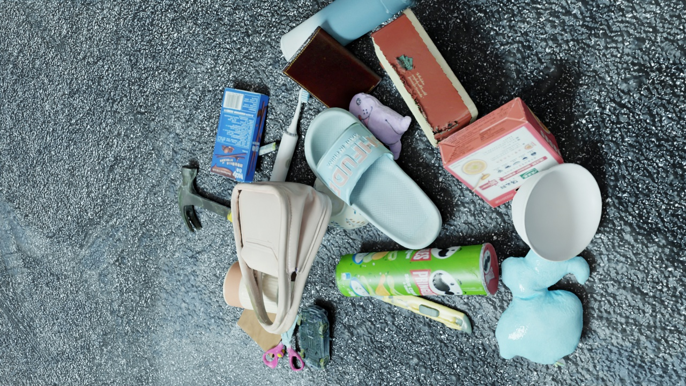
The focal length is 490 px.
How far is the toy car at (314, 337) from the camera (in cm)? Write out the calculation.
Edge pixels: (313, 305), (313, 367)
True size parallel to the image plane: about 10.9 cm
Size in pixels = 367 - 305 = 62 px
Distance from the camera = focal length * true size / size in pixels = 490 * 10.9 / 62 = 86.1 cm
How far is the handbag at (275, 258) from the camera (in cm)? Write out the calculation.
Edge pixels: (308, 185), (261, 326)
True size parallel to the image plane: about 22.9 cm
Size in pixels = sqrt((308 - 261)^2 + (326 - 185)^2) = 149 px
Distance from the camera = focal length * true size / size in pixels = 490 * 22.9 / 149 = 75.3 cm
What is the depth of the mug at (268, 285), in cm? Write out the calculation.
Edge pixels: (222, 287), (278, 287)
True size parallel to the image plane: about 9.8 cm
Size in pixels = 278 - 222 = 56 px
Distance from the camera = focal length * true size / size in pixels = 490 * 9.8 / 56 = 85.8 cm
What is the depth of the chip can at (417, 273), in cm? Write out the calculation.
Edge pixels: (335, 271), (498, 268)
True size parallel to the image plane: about 23.9 cm
Size in pixels = sqrt((498 - 335)^2 + (271 - 268)^2) = 163 px
Distance from the camera = focal length * true size / size in pixels = 490 * 23.9 / 163 = 71.8 cm
